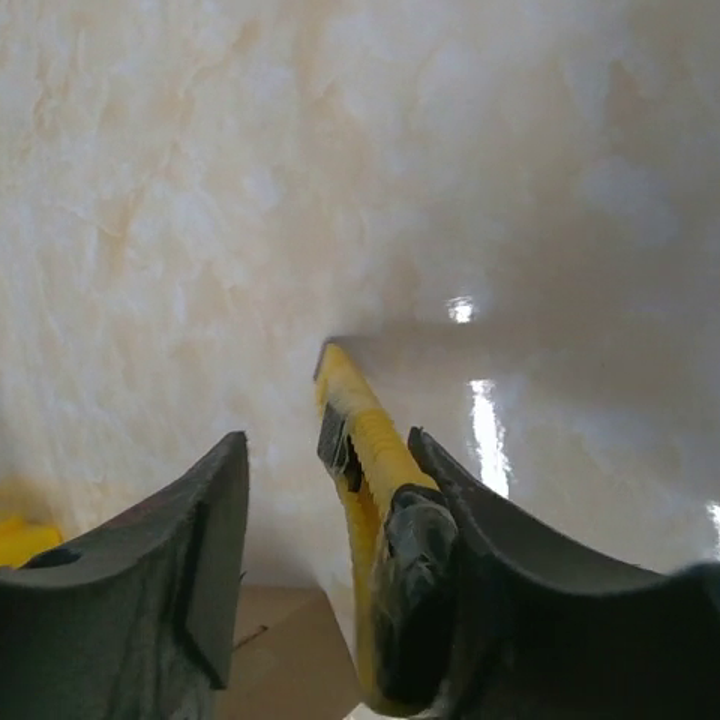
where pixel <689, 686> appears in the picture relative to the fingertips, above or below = below
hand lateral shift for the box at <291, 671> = left 2 centimetres
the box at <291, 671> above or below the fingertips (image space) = below
